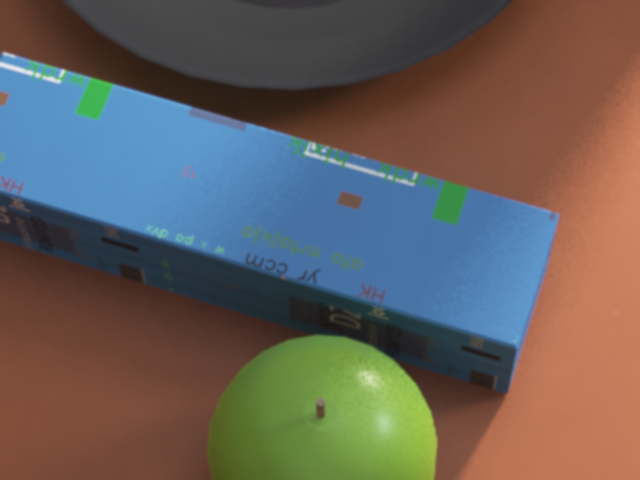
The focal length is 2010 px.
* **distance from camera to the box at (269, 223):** 614 mm
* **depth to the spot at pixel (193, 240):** 612 mm
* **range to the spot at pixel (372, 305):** 603 mm
